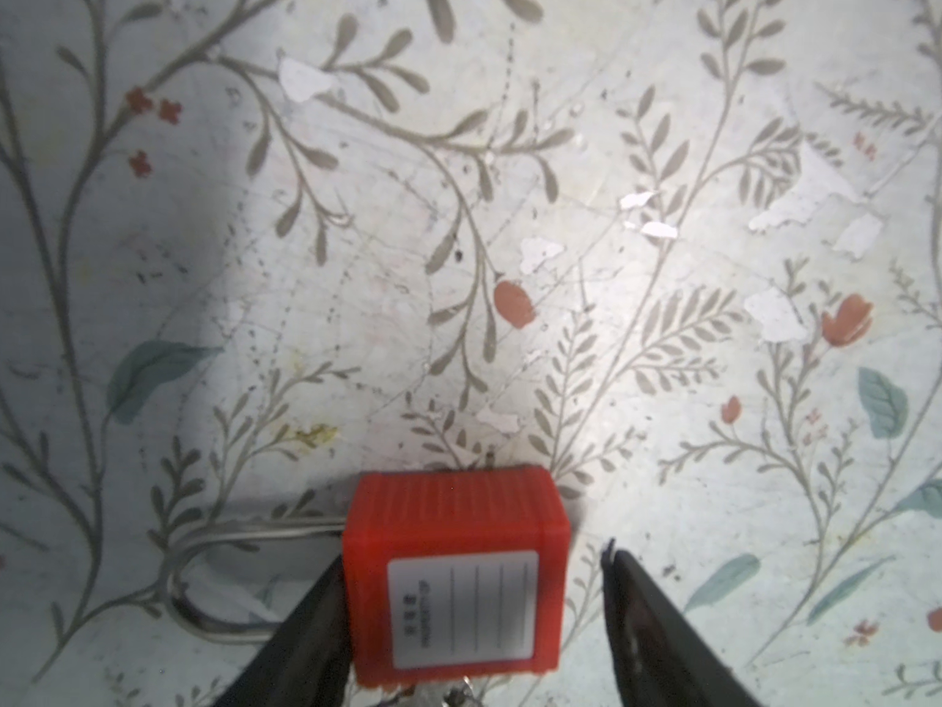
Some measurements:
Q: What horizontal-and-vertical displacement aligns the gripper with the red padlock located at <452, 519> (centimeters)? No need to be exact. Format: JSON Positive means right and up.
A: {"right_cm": 0, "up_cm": 2}
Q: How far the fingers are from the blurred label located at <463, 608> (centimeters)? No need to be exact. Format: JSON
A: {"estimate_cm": 1}
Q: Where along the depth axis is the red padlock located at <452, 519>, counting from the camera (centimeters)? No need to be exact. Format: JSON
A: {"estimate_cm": 8}
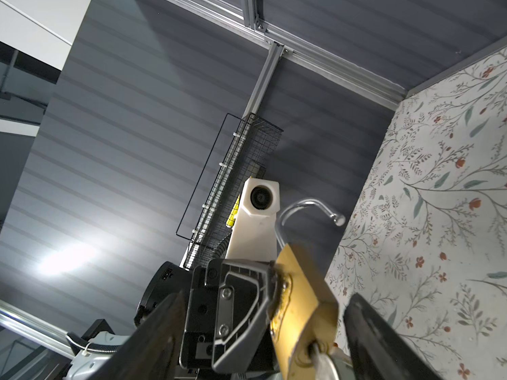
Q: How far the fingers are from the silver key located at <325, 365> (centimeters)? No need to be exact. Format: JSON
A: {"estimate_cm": 3}
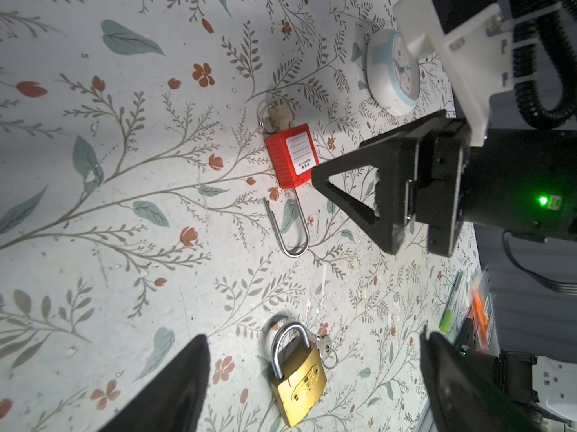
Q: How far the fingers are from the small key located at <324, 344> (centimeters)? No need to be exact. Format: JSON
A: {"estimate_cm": 19}
